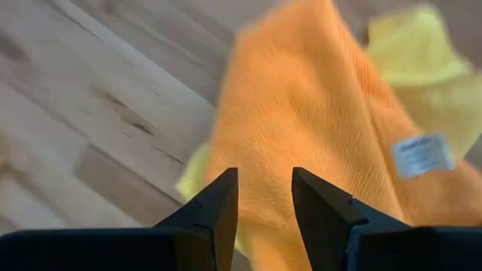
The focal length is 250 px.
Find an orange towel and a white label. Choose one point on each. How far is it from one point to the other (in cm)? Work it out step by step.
Orange towel: pixel (316, 113), depth ≈ 14.4 cm
White label: pixel (423, 153), depth ≈ 14.2 cm
Offset across the image ≈ 6.7 cm
Depth offset = 14.4 - 14.2 = 0.2 cm
Straight-line distance = √(offset across the image² + depth offset²) = √(6.7² + 0.2²) = 6.7 cm
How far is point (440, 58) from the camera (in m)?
0.151
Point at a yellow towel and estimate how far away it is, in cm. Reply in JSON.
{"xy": [422, 68], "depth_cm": 15.1}
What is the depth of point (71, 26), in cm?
20.3
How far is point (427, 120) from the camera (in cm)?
15.2
